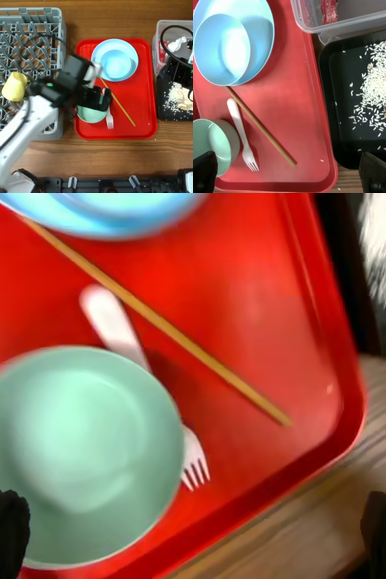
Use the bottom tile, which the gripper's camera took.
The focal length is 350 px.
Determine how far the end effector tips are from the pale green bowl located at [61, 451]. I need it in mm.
Around 154 millimeters, I'd say.
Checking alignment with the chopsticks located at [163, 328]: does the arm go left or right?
I'm going with left.
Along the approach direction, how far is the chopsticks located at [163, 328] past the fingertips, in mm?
165 millimeters forward.
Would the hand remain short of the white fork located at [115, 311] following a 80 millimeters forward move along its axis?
Yes
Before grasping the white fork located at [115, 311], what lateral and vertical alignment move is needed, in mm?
Correction is 51 millimeters left and 17 millimeters up.
